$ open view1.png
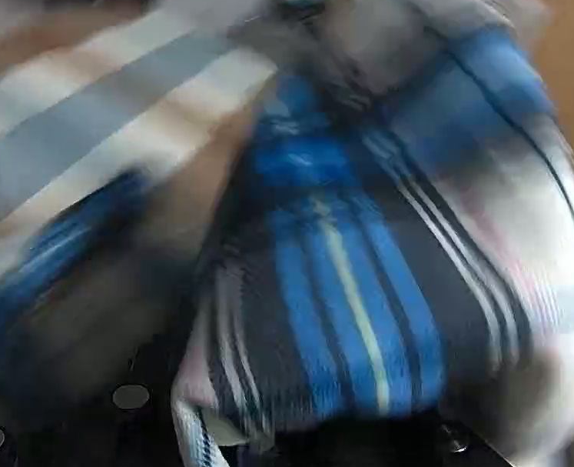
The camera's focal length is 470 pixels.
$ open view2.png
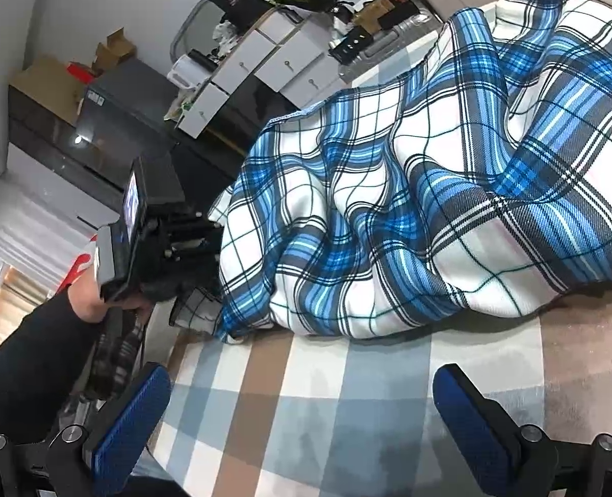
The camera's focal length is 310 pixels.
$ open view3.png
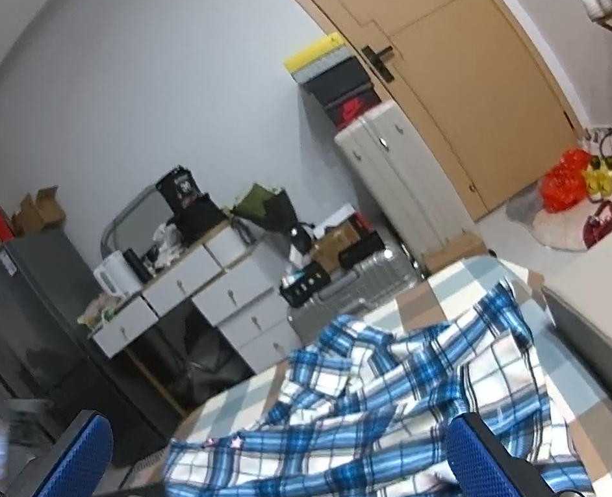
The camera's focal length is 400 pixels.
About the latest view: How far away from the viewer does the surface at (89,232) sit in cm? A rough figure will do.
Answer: 208
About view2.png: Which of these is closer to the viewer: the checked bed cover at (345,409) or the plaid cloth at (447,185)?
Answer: plaid cloth
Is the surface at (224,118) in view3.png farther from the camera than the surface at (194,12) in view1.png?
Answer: yes
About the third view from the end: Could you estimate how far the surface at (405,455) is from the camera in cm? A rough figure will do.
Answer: 7
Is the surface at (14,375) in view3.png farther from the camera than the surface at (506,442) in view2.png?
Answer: yes
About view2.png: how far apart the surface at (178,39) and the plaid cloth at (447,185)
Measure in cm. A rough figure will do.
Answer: 211
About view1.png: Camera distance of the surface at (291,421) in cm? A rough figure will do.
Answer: 7
